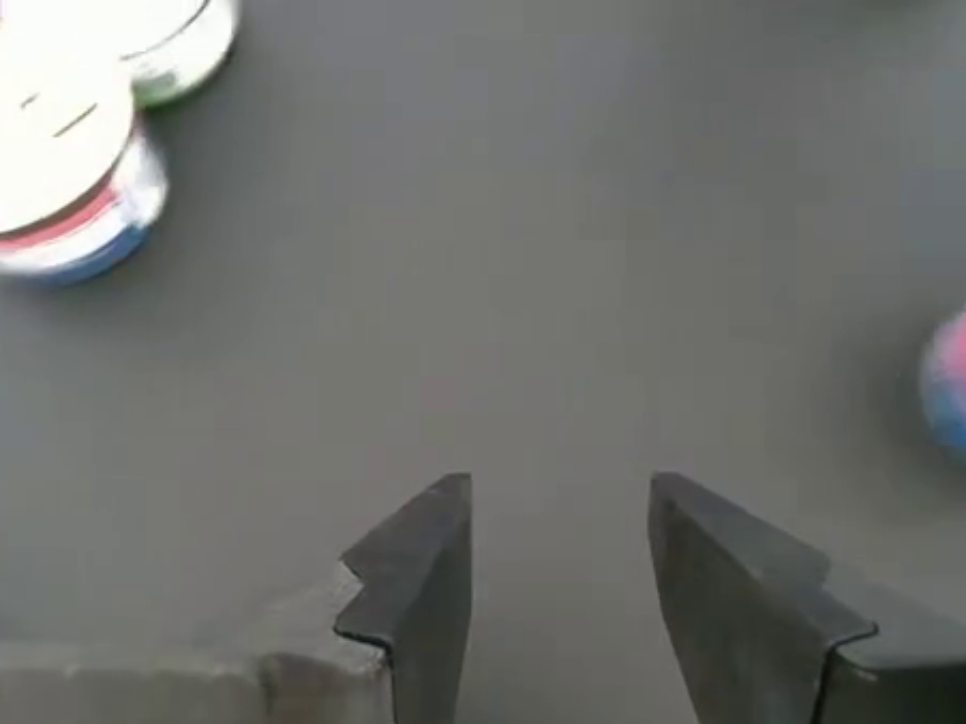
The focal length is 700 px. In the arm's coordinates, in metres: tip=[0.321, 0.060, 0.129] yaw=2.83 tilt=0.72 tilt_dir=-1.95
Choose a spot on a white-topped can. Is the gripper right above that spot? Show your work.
White-topped can: pixel (168, 35)
Spot straight below the gripper: (499, 593)
Error right in the picture ≈ -0.134 m
Error up in the picture ≈ 0.208 m
Picture right, in the arm's axes = (cos(yaw), sin(yaw)) = (cos(2.83), sin(2.83)) = (-0.952, 0.307)
Picture up, in the arm's axes = (-sin(yaw), cos(yaw)) = (-0.307, -0.952)
Move = error right × picture right + error up × picture up = -0.134 × (-0.952, 0.307) + 0.208 × (-0.307, -0.952) = (0.064, -0.239) m
Target = tip + move = (0.321, 0.060) + (0.064, -0.239) = (0.385, -0.179) m
Length of the move = √(0.064² + (-0.239)²) = 0.247 m
Lined up (within 0.02 m)? 0.247 ≥ 0.02, so no
